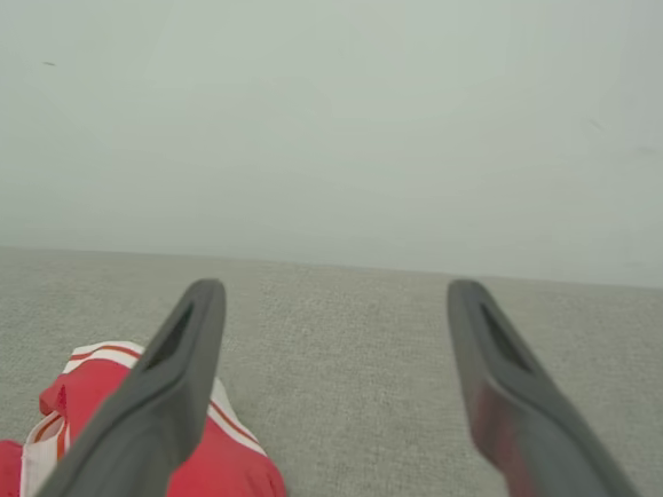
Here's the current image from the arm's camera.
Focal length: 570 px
depth reading for the spot at (391, 334): 39 cm
depth reading for the spot at (518, 290): 45 cm
depth reading for the spot at (464, 85): 56 cm
depth reading for the spot at (514, 39): 53 cm
depth reading for the spot at (599, 53): 52 cm
depth reading for the spot at (426, 338): 38 cm
